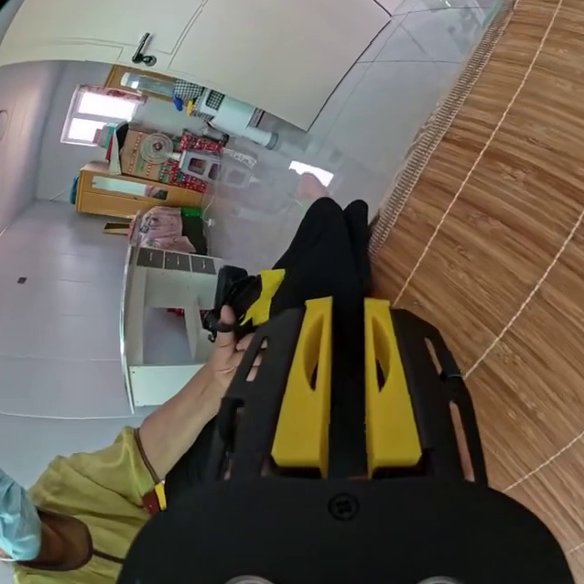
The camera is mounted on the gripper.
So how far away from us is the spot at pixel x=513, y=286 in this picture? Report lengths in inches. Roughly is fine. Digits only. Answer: 7
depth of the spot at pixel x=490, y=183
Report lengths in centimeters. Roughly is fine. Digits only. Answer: 19
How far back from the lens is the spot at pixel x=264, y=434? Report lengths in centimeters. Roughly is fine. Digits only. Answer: 6
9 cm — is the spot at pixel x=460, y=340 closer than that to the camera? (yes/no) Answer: no
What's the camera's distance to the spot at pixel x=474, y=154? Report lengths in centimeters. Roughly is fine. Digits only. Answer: 20
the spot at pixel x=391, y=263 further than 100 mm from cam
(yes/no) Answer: yes
